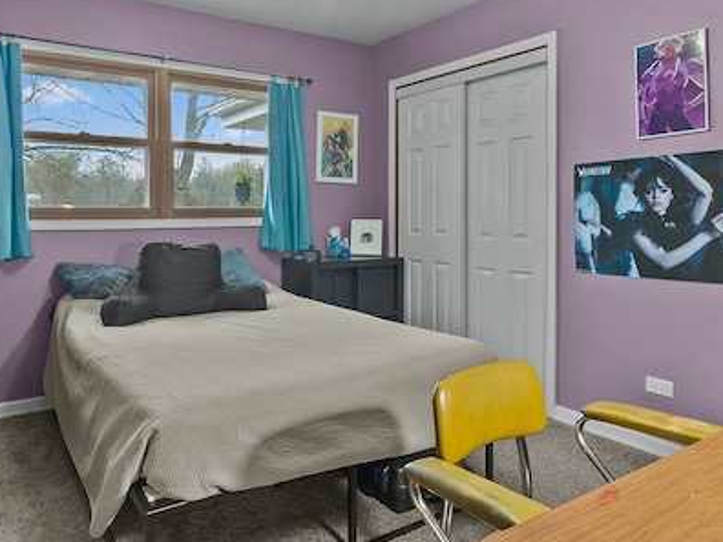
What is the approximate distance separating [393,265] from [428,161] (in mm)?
820

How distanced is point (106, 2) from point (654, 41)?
310cm

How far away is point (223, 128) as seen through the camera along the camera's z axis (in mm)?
3970

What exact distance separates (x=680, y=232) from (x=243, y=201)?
2.67 meters

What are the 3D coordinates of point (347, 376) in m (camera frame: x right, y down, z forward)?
(-0.06, 0.38, 2.05)

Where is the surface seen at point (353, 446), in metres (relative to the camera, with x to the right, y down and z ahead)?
(-0.04, 0.61, 1.99)

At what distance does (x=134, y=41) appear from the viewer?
3.47 m

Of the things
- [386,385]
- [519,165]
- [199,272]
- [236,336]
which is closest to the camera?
[386,385]

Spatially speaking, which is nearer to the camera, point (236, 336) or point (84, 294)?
point (236, 336)

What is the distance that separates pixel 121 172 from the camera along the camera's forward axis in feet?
11.6

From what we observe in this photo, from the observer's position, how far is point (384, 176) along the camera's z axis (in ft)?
15.1

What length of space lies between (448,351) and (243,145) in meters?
2.39

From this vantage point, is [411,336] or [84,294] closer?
[411,336]

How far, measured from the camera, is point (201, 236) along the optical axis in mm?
3831

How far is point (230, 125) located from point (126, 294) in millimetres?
1654

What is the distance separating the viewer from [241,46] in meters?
3.94

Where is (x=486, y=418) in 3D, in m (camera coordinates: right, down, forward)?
(0.31, 0.38, 1.50)

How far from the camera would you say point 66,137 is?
3342 mm

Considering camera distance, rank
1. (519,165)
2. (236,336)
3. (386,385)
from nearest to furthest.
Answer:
1. (386,385)
2. (236,336)
3. (519,165)

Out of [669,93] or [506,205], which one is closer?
[669,93]

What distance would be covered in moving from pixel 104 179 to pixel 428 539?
282cm

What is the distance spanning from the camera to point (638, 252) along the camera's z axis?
3104mm

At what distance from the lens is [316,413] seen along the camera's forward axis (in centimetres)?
190
